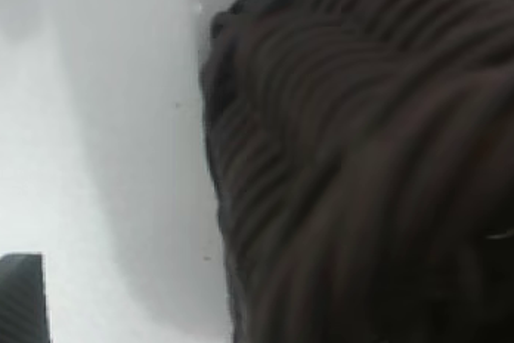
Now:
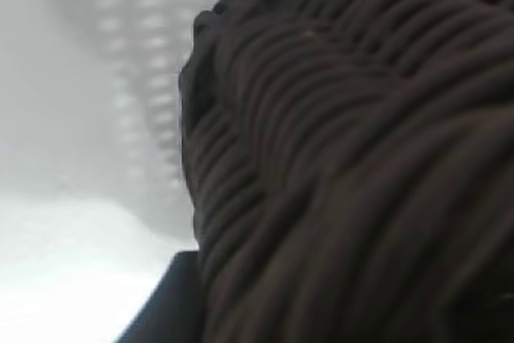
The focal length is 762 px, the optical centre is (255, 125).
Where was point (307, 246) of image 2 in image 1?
on the gripper
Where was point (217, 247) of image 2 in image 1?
on the gripper
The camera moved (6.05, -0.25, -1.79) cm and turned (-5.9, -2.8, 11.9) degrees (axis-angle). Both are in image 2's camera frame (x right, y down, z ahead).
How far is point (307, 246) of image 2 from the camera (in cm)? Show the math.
In image 1: it moves with the camera, so can't triangulate
Depth by eye ≈ 7.5 cm
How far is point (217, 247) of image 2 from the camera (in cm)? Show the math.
In image 1: it moves with the camera, so can't triangulate
Depth by eye ≈ 9.9 cm
